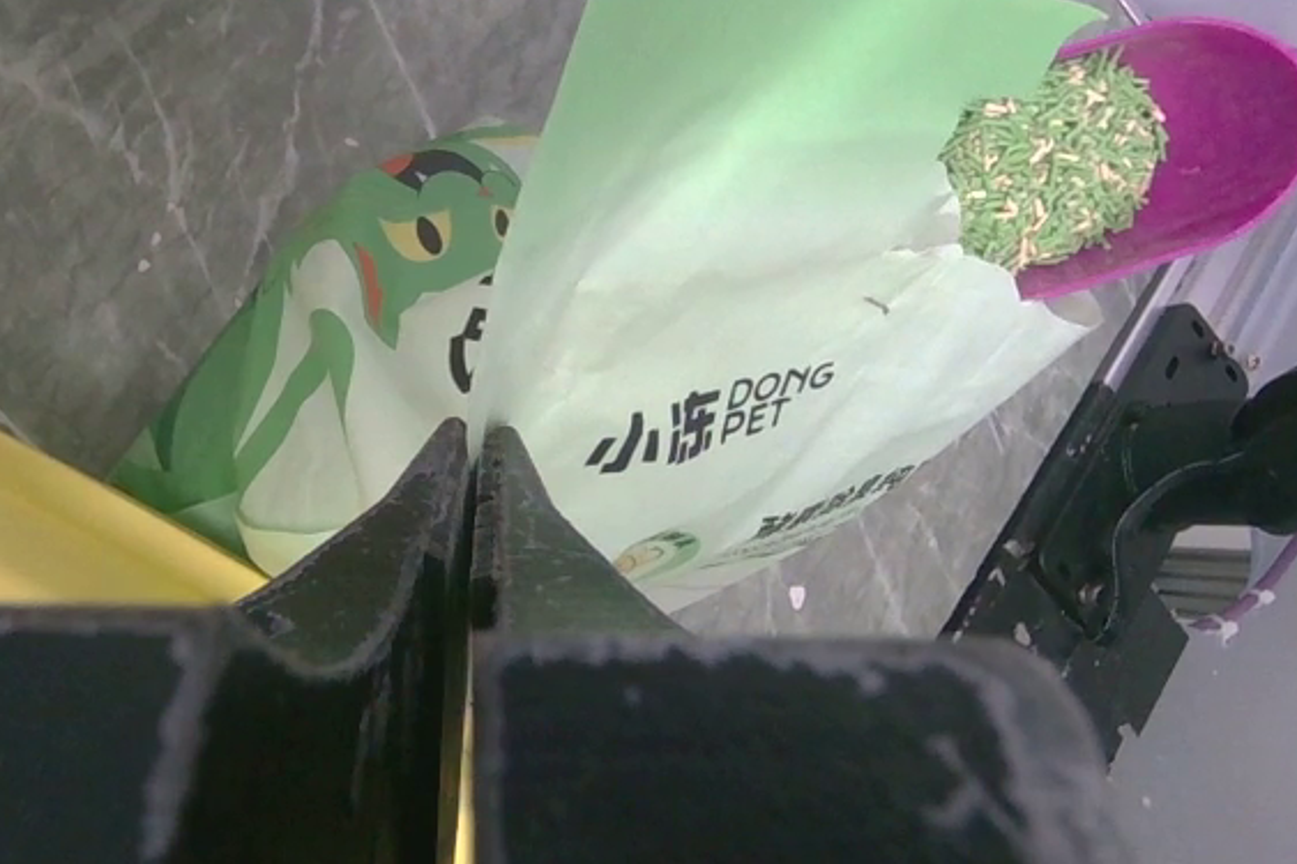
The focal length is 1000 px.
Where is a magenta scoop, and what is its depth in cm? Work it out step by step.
Location: (1261, 97)
Edges: (1192, 20), (1257, 219)
Size in pixels = √((1257 - 1192)² + (219 - 20)²) = 209 px
Physical size ≈ 5.3 cm
Depth = focal length × physical size / size in pixels = 1000 × 5.3 / 209 = 25.4 cm
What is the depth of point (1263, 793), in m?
0.530
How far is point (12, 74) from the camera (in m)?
0.352
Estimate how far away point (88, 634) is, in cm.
3.4
